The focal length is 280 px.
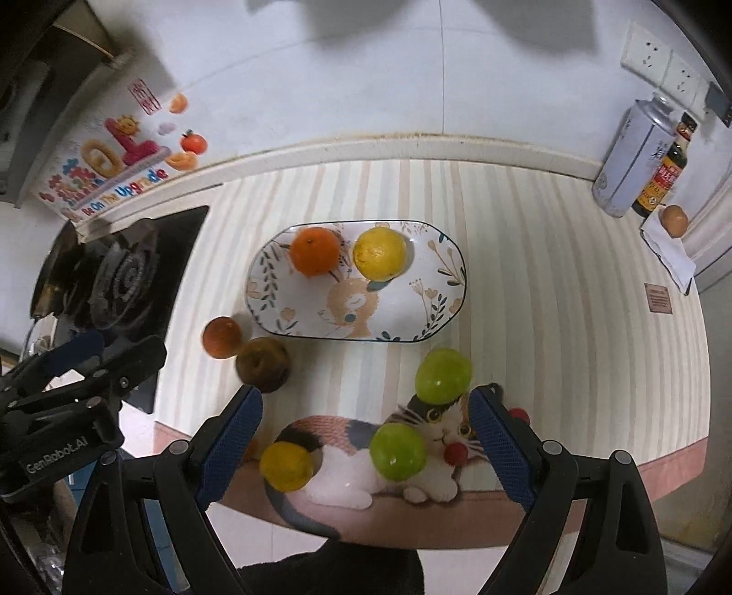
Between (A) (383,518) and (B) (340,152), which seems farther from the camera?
(B) (340,152)

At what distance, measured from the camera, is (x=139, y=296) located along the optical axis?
0.403 meters

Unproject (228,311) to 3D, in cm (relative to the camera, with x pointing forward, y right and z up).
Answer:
(37.9, -19.7, -0.2)

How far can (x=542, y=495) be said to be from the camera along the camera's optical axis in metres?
0.049

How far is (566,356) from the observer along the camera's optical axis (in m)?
0.280

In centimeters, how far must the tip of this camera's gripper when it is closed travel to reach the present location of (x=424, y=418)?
19.2

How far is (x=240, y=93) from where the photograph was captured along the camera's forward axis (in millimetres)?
305

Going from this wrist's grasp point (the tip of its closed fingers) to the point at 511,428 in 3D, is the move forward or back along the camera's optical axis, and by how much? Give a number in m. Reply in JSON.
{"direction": "back", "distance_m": 0.052}

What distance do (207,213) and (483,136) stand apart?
0.513 m

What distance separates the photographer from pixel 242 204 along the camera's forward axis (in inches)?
17.78

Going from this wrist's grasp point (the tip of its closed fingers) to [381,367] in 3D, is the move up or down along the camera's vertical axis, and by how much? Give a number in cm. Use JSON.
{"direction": "down", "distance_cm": 2.8}

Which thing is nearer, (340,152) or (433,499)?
(433,499)

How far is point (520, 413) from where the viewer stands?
255 mm

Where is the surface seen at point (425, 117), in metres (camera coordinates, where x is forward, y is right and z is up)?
(0.348, 0.092, 0.290)

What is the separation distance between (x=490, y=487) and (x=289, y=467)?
0.723 feet

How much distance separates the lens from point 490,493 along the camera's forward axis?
0.806ft

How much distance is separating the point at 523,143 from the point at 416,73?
208 millimetres

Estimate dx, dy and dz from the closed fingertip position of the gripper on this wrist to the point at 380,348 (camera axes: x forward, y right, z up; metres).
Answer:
(0.196, 0.018, -0.007)

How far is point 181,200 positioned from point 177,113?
22.9 cm

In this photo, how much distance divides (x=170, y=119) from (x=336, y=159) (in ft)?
1.070

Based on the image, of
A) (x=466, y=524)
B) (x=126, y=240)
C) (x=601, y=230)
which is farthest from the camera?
(x=126, y=240)

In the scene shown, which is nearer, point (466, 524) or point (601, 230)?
point (466, 524)

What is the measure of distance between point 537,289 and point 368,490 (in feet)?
1.047

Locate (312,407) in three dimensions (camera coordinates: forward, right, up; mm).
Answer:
(315, -61, -113)

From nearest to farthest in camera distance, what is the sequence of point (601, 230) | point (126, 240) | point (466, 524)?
point (466, 524) → point (601, 230) → point (126, 240)

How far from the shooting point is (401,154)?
41.2cm

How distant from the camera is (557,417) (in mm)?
259
